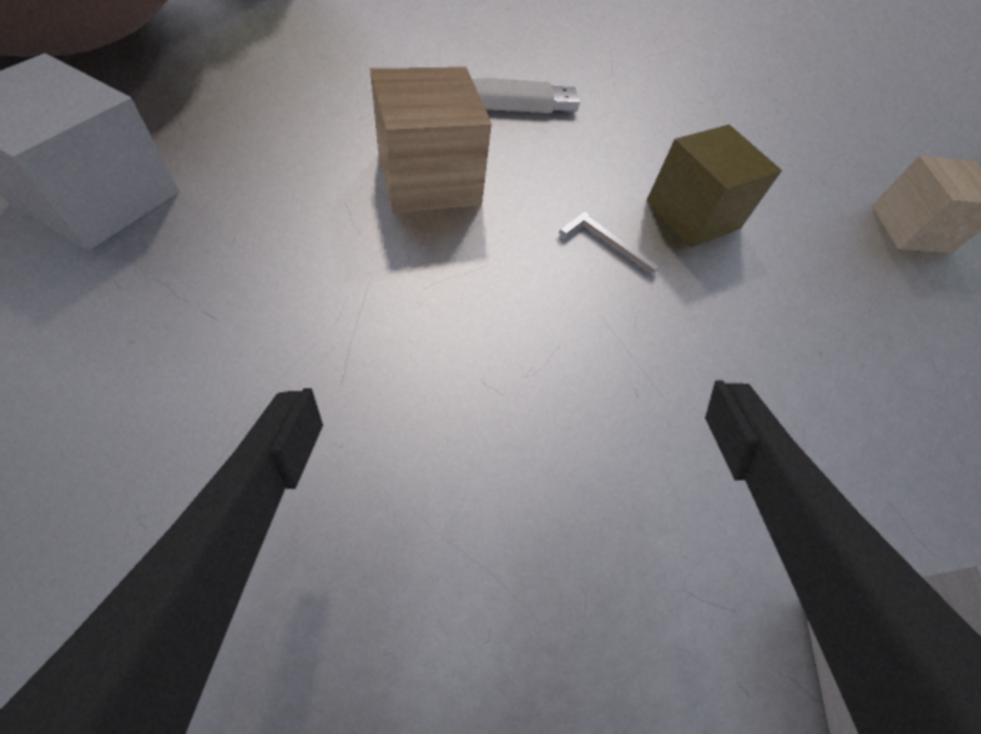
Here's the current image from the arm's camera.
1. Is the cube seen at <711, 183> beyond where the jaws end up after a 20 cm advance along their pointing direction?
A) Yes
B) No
B)
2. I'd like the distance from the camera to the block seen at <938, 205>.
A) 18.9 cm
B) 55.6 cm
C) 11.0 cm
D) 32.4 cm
A)
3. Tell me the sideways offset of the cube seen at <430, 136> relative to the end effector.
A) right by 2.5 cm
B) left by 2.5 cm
B)
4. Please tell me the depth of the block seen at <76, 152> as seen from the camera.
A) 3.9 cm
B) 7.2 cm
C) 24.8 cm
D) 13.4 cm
D)
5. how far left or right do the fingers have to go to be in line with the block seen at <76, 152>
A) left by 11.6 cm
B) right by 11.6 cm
A)
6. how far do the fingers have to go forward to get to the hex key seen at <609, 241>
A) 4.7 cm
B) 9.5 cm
B)
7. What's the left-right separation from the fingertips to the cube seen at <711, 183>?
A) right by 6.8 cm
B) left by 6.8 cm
A)
